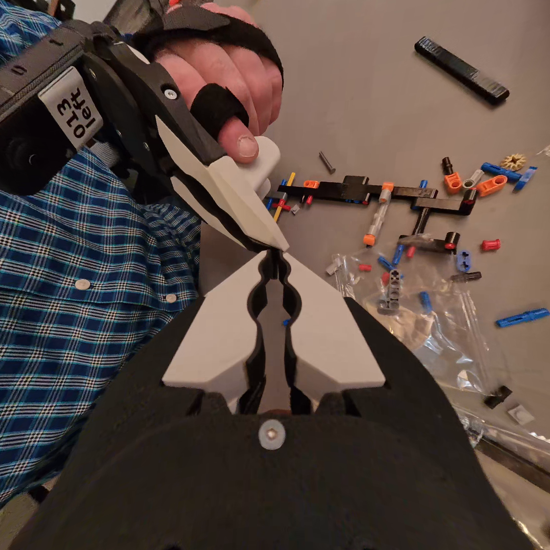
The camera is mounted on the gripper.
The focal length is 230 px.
The z-distance from the camera to point (548, 541) is 12 centimetres.
Of point (423, 231) and point (223, 260), the shallower in depth is point (423, 231).
Point (117, 169) sits 43 centimetres from the camera.
In this image, the depth of point (314, 100) is roughly 27 centimetres.
Point (510, 443) appears at a camera distance of 14 centimetres.
A string stretched from point (117, 169) to point (548, 541) would measure 64 centimetres.
Relative to the camera, point (375, 293) sits at a depth of 19 centimetres.
